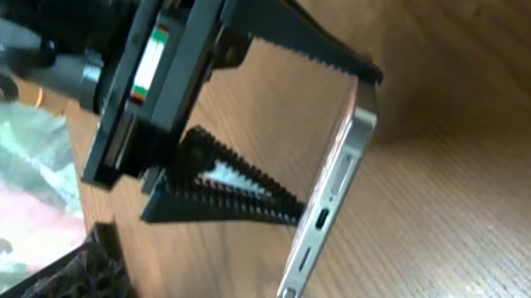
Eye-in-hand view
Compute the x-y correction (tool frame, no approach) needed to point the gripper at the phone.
1.0 centimeters right / 0.7 centimeters up
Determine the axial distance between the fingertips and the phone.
around 5.1 centimeters
